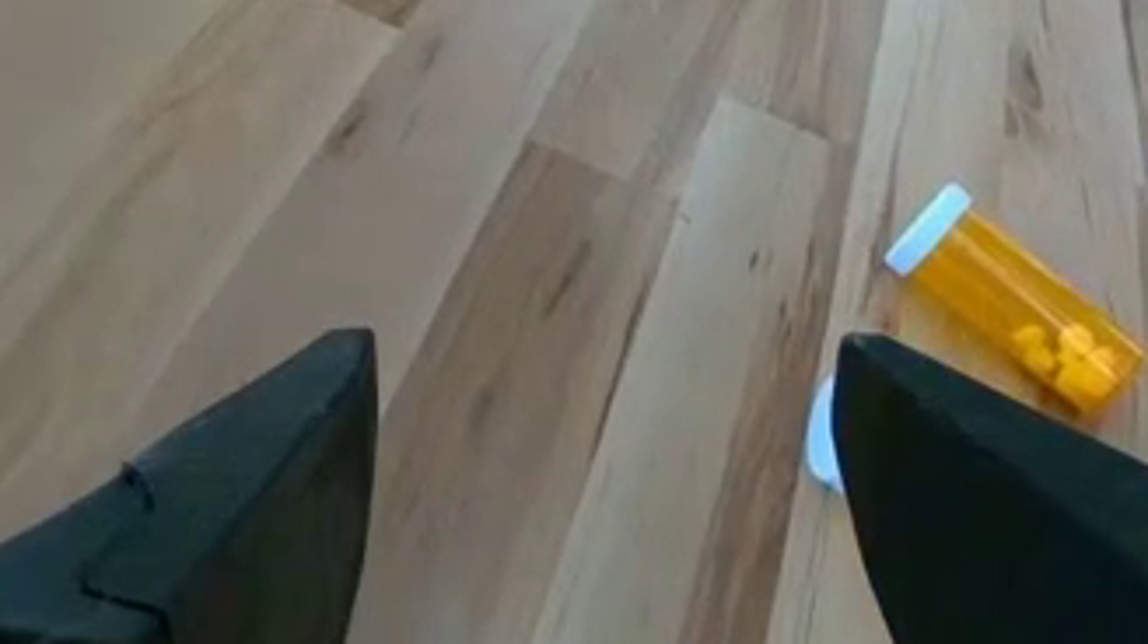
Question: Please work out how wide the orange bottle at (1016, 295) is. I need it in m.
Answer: 0.024 metres

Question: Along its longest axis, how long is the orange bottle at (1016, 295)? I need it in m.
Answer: 0.064 metres

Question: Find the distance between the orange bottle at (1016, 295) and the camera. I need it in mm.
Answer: 282 millimetres

